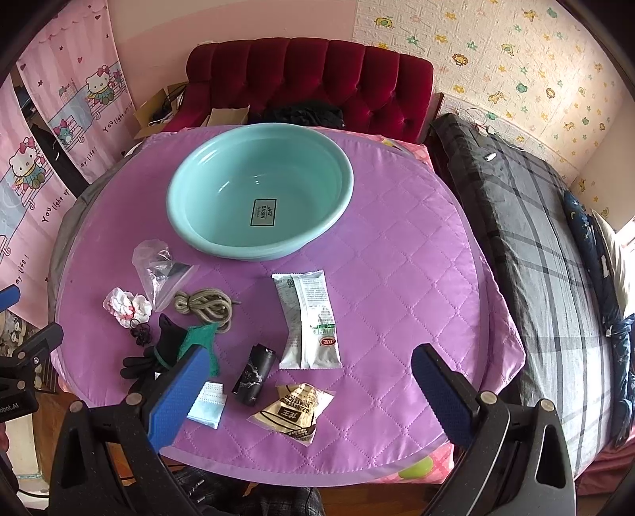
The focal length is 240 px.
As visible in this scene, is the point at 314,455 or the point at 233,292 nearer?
the point at 314,455

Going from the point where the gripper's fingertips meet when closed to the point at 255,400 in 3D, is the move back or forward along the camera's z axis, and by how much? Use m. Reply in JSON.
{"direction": "forward", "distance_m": 0.137}

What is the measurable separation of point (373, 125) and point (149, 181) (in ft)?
3.455

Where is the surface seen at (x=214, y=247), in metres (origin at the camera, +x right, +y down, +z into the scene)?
(-0.111, -0.032, 0.259)

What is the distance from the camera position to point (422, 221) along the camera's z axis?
398mm

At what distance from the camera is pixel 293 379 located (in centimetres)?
29.2

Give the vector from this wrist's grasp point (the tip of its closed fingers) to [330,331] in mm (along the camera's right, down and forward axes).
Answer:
(19, 32, 164)

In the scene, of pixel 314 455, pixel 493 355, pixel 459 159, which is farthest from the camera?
pixel 459 159

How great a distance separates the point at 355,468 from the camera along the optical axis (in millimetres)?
243

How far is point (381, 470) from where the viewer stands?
0.787 ft

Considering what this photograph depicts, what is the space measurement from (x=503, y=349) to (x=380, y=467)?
9.82 inches

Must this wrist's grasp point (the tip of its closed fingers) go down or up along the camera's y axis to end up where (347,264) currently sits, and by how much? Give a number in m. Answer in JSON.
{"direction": "up", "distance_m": 0.052}

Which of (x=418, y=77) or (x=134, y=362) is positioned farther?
(x=418, y=77)

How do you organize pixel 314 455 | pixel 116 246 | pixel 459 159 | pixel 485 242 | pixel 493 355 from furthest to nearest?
pixel 459 159 → pixel 485 242 → pixel 116 246 → pixel 493 355 → pixel 314 455

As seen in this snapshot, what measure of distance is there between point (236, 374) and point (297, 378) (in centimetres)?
8.1

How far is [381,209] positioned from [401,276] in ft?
0.431

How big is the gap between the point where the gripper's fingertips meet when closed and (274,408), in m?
0.172

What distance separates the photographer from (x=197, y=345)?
0.332 feet

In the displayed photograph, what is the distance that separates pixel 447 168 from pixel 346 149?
867mm

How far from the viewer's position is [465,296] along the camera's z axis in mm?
339

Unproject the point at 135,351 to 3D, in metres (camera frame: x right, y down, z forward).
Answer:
(-0.273, 0.117, 0.288)

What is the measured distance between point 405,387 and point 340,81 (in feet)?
3.958

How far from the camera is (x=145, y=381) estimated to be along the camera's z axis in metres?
0.246

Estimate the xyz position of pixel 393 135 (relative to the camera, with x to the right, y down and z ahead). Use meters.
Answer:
(0.412, -0.718, 1.056)

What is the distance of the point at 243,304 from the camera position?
334mm

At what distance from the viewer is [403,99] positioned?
89.9cm

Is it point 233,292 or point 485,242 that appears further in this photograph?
point 485,242
